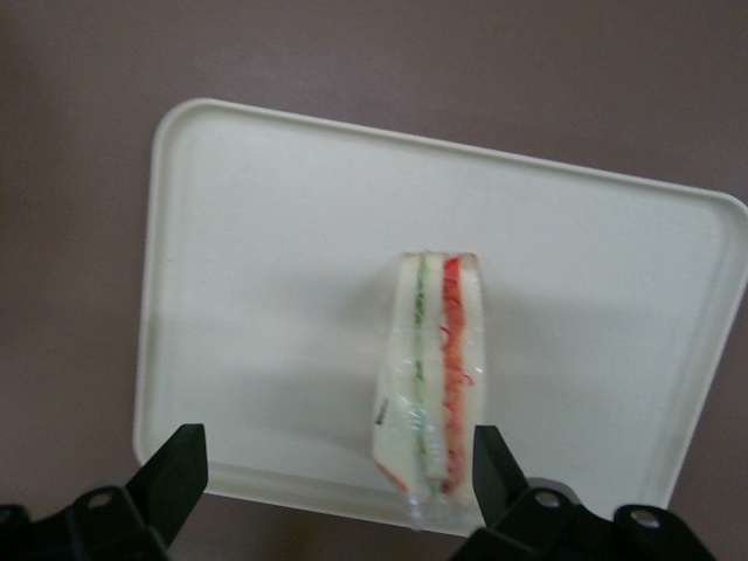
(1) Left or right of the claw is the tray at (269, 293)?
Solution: Left.
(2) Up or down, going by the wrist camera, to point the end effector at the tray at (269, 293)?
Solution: Up.
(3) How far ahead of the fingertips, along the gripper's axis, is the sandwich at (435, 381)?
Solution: Approximately 92 millimeters.
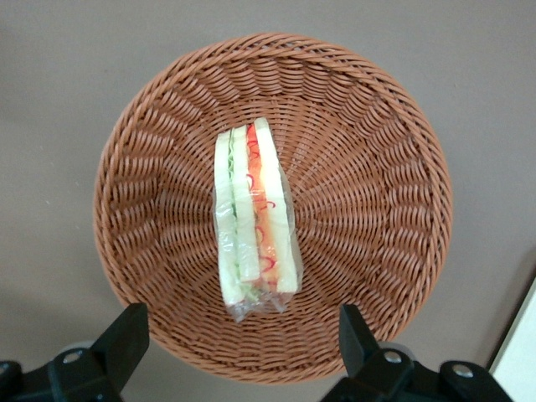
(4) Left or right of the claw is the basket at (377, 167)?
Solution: Right.
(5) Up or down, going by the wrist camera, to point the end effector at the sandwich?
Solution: Up.
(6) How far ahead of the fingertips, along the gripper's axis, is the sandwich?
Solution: Approximately 53 millimeters.
